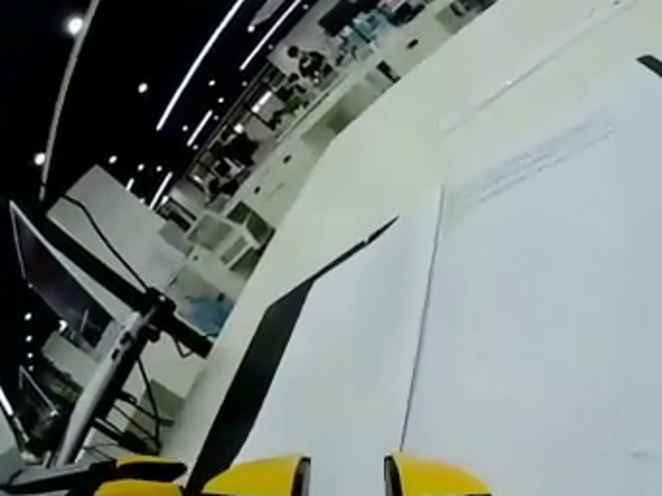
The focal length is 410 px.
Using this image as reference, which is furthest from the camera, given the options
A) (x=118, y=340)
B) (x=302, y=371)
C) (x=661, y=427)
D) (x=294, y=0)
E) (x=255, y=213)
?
(x=294, y=0)

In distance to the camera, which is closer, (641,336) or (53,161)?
(641,336)

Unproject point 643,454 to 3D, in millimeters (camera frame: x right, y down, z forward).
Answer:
(89, 56, 79)

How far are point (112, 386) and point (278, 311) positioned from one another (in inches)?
10.00

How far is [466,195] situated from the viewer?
280 millimetres

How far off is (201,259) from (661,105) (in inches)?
143.38

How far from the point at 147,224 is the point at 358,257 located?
461.0 cm

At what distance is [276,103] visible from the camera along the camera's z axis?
560.9 centimetres

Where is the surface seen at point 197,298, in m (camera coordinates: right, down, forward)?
(-1.421, 0.518, 4.177)

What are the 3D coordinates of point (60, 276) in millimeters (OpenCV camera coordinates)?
(-394, 34, 502)

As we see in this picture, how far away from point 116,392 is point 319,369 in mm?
362

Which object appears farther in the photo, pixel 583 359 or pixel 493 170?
pixel 493 170

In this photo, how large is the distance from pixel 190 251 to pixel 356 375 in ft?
11.755

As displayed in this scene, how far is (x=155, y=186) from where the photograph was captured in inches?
209.80

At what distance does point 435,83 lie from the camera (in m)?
0.651

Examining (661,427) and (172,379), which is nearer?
(661,427)

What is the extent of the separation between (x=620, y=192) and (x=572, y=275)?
0.051 metres

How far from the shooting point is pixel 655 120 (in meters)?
0.160

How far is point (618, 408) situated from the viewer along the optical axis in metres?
0.097

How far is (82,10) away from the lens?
7.698 ft

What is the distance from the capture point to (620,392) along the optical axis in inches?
3.92

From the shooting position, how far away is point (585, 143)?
201 millimetres

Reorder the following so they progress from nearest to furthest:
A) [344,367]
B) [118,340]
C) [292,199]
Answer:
[344,367], [118,340], [292,199]
